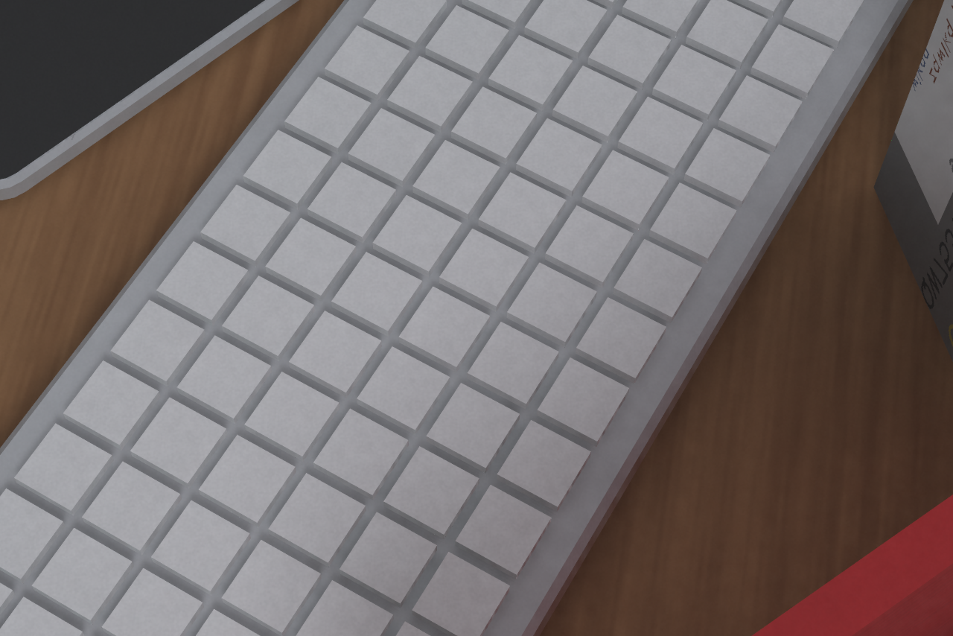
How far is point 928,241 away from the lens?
464 mm

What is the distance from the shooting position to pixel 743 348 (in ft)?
1.54

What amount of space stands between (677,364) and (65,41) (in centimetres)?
18.5

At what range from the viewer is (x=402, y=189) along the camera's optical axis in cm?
47.4

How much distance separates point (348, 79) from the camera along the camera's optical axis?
1.593 ft

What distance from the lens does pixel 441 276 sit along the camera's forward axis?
0.46 m

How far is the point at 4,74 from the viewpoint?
495 millimetres

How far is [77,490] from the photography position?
16.97 inches

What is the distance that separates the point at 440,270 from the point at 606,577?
0.09 meters

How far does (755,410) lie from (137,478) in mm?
150

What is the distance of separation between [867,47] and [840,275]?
6.4 centimetres

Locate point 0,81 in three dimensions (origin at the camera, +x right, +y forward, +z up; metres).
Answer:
(-0.125, 0.494, 0.062)

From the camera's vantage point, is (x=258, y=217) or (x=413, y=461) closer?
(x=413, y=461)

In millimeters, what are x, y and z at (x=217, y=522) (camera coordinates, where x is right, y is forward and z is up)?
(-59, 428, -46)

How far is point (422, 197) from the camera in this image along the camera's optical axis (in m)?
0.47

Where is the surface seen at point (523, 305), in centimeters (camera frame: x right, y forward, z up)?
(1.1, 45.5, 0.3)

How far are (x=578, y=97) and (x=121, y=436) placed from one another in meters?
0.14

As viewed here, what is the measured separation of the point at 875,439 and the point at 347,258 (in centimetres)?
13.6

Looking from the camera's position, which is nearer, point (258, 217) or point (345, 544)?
point (345, 544)

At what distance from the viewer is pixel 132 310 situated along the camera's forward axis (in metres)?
0.46

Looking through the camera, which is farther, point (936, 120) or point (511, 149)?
point (511, 149)
